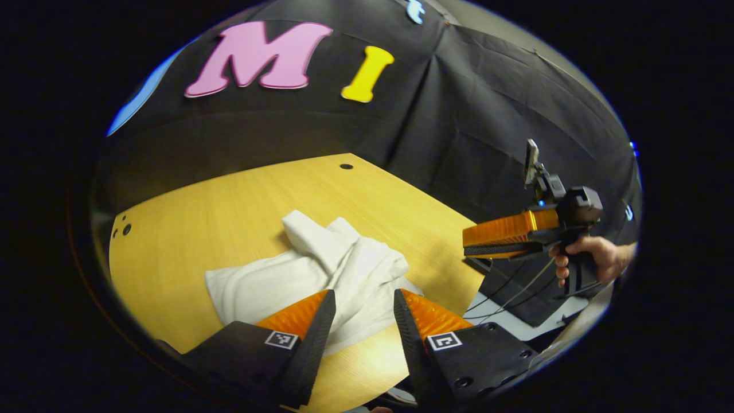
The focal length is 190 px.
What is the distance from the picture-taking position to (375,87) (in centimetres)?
55.2

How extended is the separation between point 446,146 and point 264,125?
2.480ft

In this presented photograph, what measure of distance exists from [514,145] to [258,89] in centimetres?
97.3

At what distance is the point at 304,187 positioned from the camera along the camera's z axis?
19.61 inches

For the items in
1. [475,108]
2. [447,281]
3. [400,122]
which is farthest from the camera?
[400,122]

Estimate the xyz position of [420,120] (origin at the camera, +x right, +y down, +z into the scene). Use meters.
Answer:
(0.256, -0.481, 0.761)

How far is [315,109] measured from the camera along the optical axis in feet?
1.621

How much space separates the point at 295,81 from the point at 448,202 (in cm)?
90.4

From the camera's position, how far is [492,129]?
59.7 cm

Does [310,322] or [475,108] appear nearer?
[310,322]

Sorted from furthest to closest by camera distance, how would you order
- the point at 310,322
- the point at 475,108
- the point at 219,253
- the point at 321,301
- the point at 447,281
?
the point at 475,108
the point at 447,281
the point at 219,253
the point at 321,301
the point at 310,322

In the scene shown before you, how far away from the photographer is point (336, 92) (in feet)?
1.595

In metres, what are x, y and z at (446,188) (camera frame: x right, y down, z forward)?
(0.409, -0.120, 0.873)

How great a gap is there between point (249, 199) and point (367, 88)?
0.572 meters

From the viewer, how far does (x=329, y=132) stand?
23.84 inches

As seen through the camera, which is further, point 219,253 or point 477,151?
point 477,151

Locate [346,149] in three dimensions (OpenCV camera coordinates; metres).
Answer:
(-0.085, -0.282, 0.723)

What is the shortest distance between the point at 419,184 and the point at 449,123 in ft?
1.322

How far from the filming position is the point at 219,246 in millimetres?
256

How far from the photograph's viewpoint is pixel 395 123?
78.6cm

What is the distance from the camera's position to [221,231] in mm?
285

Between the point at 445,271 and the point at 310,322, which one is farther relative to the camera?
the point at 445,271

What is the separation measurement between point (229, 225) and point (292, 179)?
0.259 metres
